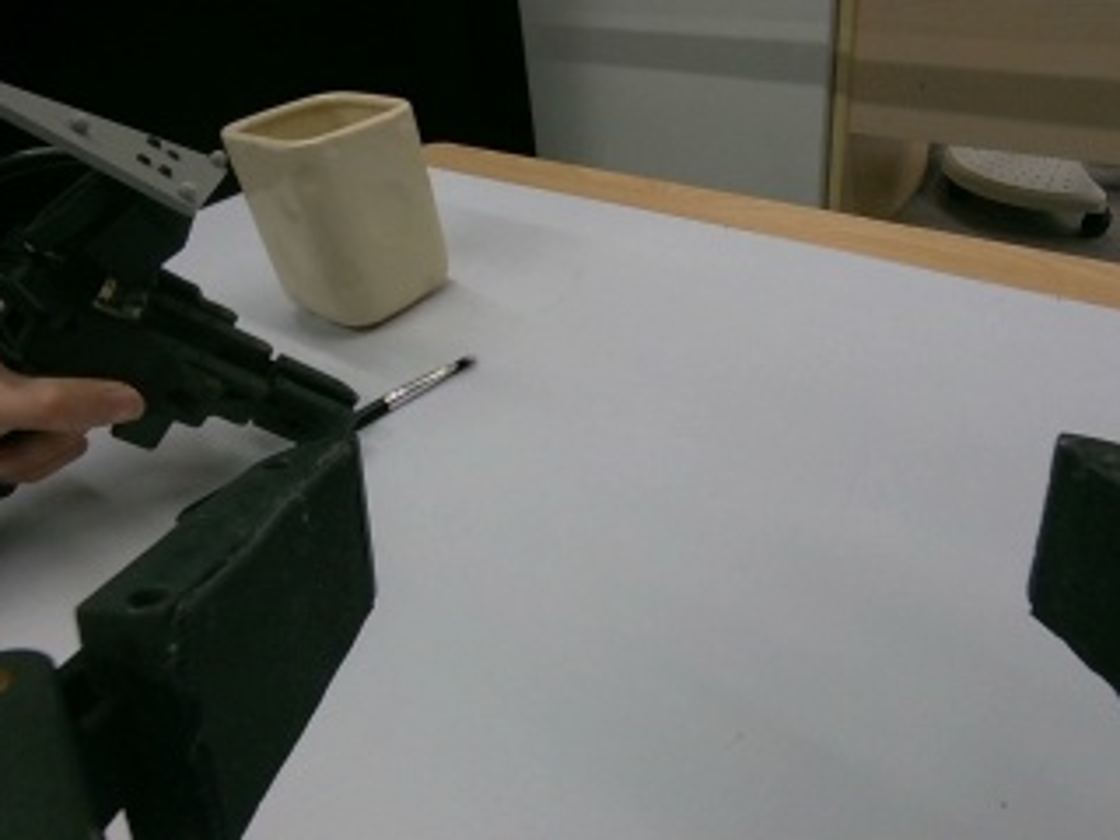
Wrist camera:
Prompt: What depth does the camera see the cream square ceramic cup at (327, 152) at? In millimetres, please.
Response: 365 millimetres

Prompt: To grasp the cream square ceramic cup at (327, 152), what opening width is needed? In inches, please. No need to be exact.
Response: 4 inches

